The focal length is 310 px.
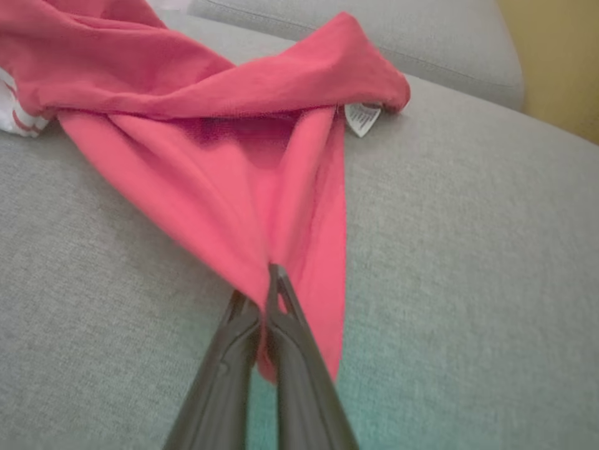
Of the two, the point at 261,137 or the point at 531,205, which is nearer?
the point at 261,137

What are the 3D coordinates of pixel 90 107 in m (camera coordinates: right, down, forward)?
(-0.110, -0.063, 0.153)

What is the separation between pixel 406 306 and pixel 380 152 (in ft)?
0.370

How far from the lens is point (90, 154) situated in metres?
0.141

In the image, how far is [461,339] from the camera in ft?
0.505

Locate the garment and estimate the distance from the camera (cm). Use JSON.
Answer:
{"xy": [210, 94], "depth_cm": 16.3}

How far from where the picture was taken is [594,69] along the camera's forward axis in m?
0.443

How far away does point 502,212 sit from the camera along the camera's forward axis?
0.218 m

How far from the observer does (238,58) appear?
26.7 centimetres

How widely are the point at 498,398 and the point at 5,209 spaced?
254mm

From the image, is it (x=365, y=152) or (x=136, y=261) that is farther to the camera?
(x=365, y=152)

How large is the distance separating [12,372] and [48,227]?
0.068m

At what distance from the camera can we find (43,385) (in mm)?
103

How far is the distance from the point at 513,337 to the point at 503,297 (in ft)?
0.071

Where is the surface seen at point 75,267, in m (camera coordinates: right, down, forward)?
(-0.104, 0.019, 0.129)

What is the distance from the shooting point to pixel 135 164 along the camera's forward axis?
0.141 m

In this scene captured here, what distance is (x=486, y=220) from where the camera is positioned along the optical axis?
20.9cm

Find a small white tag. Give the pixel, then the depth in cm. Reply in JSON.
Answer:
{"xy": [363, 117], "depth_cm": 22.9}

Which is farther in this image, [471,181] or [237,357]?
[471,181]
